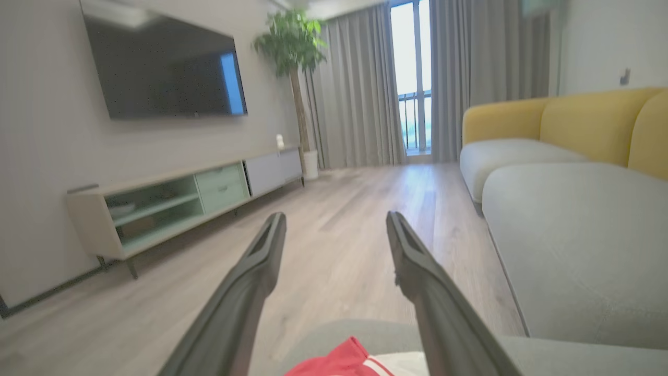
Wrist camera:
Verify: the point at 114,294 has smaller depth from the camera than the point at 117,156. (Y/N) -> Y.
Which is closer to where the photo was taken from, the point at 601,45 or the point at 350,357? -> The point at 350,357 is nearer.
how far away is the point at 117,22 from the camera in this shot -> 1.51 m from the camera.
